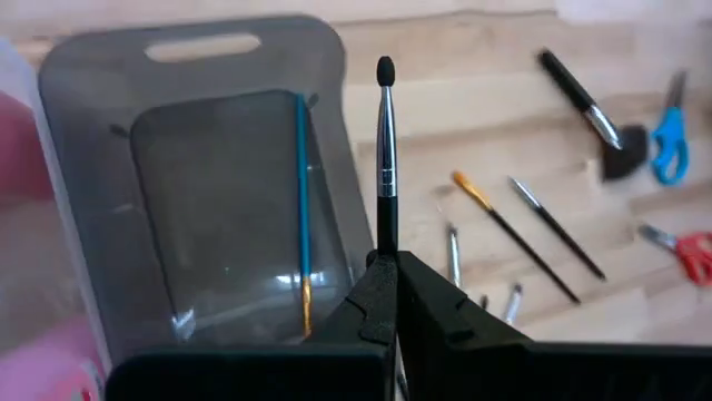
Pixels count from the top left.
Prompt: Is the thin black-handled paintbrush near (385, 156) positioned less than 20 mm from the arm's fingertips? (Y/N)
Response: N.

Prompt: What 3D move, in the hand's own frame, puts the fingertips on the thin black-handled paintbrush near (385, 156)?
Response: Left by 2 mm; up by 32 mm; forward by 8 mm.

